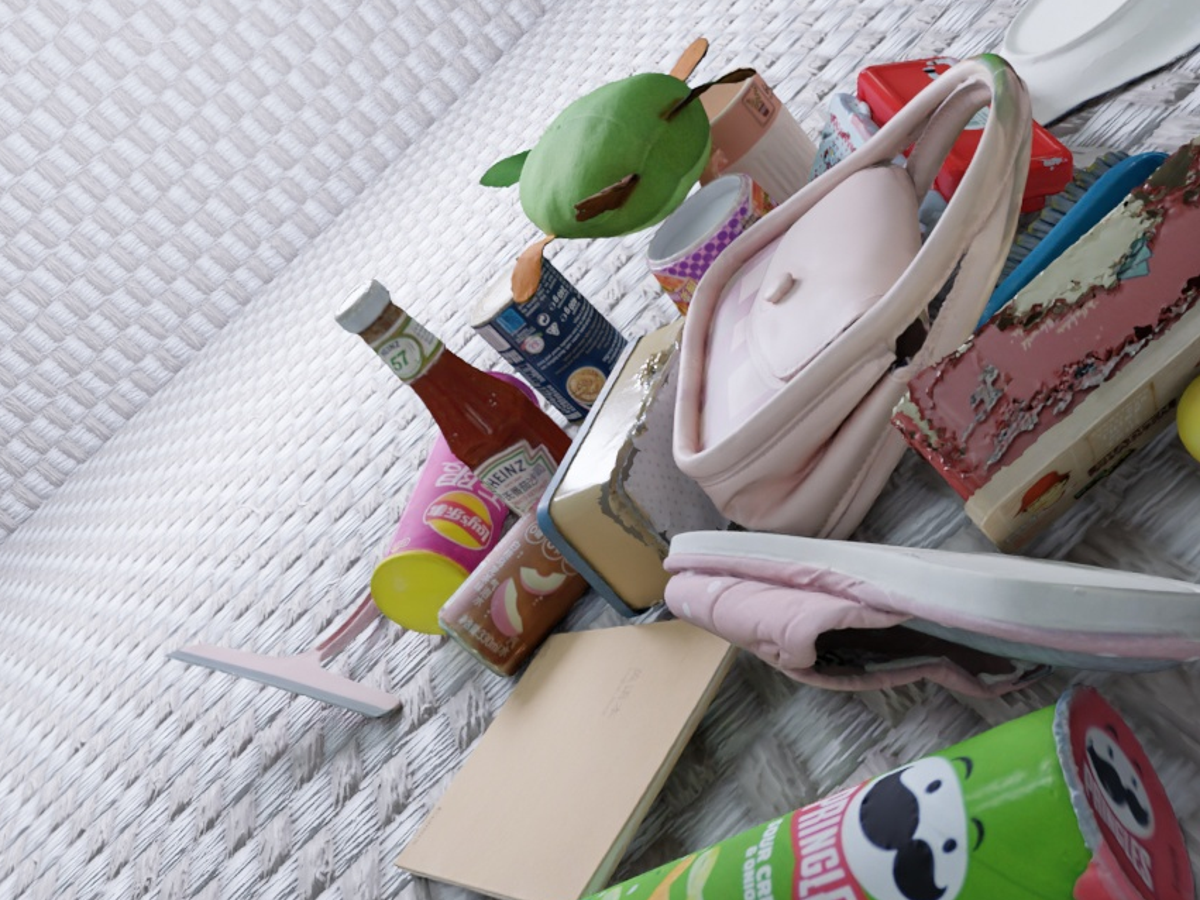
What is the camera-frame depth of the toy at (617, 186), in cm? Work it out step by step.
Opposite edges: (513, 299), (751, 70)
True size across the view ≈ 22.2 cm
Apparent size = √((751 − 513)² + (299 − 70)²) = 330 px
Focal length ≈ 1290 px
Depth = focal length × true size ÷ apparent size = 1290 × 22.2 ÷ 330 = 86.8 cm
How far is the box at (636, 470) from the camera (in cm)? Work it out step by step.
Opposite edges: (680, 318), (629, 616)
True size across the view ≈ 16.4 cm
Apparent size = √((680 − 629)² + (616 − 318)²) = 302 px
Depth = focal length × true size ÷ apparent size = 1290 × 16.4 ÷ 302 = 70.1 cm
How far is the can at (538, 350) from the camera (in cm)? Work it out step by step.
Opposite edges: (492, 283), (600, 392)
True size across the view ≈ 11.3 cm
Apparent size = √((600 − 492)² + (392 − 283)²) = 153 px
Depth = focal length × true size ÷ apparent size = 1290 × 11.3 ÷ 153 = 95.3 cm
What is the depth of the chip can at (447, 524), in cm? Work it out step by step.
Opposite edges: (474, 475), (402, 627)
True size across the view ≈ 11.9 cm
Apparent size = √((474 − 402)² + (627 − 475)²) = 168 px
Depth = focal length × true size ÷ apparent size = 1290 × 11.9 ÷ 168 = 91.4 cm
